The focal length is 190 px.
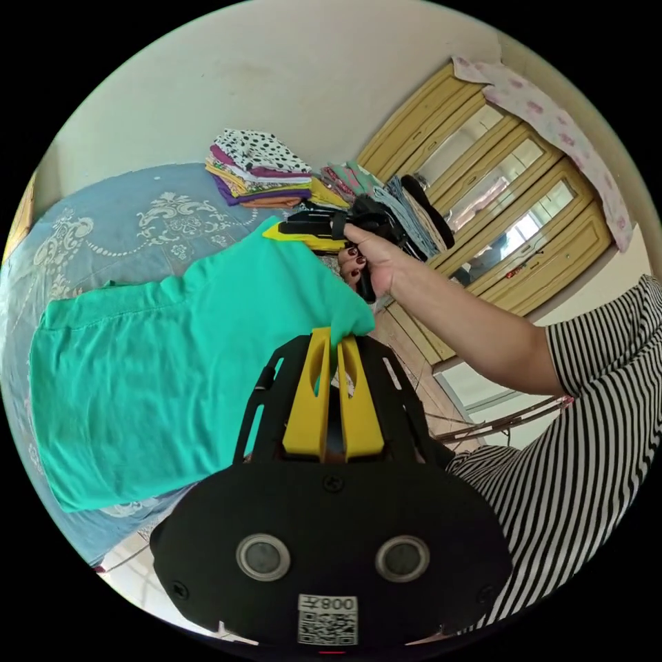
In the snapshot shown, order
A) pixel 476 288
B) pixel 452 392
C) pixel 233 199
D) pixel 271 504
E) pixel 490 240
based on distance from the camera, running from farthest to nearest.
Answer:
pixel 452 392
pixel 476 288
pixel 490 240
pixel 233 199
pixel 271 504

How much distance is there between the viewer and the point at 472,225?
1.146 m

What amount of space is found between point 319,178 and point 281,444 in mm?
1576

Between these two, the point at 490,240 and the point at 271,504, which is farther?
the point at 490,240

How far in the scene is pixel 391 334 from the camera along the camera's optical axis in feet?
5.858

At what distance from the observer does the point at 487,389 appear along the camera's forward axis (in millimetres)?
1509

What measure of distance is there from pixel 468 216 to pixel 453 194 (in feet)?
0.697

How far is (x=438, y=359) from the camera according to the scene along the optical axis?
6.005 ft

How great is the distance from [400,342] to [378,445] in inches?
73.02

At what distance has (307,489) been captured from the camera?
0.148 feet

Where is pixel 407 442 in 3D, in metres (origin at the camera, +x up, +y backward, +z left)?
(-0.039, -0.062, -0.027)

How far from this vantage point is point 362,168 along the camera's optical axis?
126.2 cm

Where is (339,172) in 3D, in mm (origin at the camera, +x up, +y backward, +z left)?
(1133, -1055, -39)

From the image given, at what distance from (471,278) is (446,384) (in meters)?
1.065

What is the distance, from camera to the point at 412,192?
2.344ft

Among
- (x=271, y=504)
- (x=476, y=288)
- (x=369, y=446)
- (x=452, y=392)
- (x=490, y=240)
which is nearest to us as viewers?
(x=271, y=504)

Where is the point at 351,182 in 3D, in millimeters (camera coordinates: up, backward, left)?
(1016, -1042, -115)

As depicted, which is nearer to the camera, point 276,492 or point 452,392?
point 276,492

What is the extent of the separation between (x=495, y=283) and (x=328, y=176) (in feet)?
5.062

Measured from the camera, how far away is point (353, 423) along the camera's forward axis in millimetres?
70

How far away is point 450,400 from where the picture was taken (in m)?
1.844

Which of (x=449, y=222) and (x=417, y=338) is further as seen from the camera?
(x=417, y=338)

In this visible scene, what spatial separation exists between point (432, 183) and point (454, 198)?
214 mm
